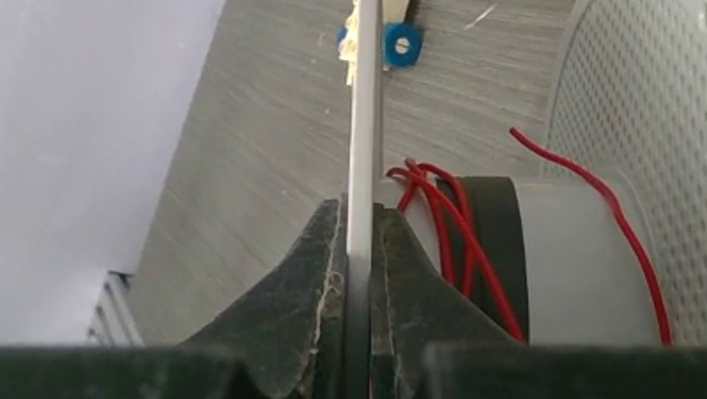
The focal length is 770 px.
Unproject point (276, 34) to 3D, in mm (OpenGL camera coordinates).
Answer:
(-66, 143, -650)

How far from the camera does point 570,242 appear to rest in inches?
6.90

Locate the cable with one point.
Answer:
(462, 233)

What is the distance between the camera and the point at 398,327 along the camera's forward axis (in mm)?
86

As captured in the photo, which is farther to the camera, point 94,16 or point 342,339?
point 94,16

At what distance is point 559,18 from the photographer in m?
0.365

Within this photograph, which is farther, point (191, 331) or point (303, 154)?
point (191, 331)

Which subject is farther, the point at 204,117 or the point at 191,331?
the point at 204,117

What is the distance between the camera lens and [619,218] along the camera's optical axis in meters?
0.175

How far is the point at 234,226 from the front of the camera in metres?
0.641

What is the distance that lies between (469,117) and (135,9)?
53.2 centimetres

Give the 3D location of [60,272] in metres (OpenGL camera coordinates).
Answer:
(-0.330, -0.081, -0.882)

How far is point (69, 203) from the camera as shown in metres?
0.859

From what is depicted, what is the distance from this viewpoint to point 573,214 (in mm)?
180

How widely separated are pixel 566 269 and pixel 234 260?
47.8 centimetres

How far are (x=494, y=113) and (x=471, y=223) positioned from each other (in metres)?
0.221

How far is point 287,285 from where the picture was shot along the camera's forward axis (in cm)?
9.9

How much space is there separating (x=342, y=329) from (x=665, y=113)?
0.099 meters
